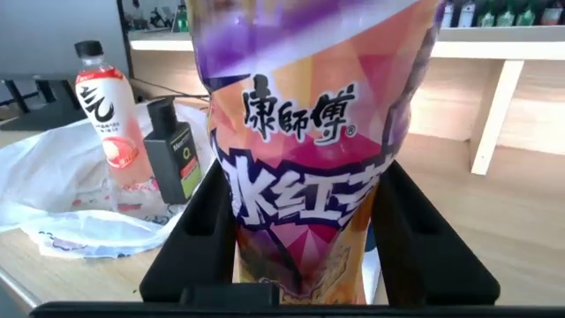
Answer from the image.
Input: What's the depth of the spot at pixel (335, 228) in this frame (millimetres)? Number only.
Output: 88
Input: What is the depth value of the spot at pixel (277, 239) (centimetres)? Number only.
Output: 9
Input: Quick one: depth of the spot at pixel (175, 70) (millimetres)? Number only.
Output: 751
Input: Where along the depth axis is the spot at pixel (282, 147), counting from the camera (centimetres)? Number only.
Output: 7
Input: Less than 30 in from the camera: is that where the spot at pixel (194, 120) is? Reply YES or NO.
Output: YES
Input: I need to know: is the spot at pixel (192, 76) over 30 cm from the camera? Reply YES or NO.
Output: YES
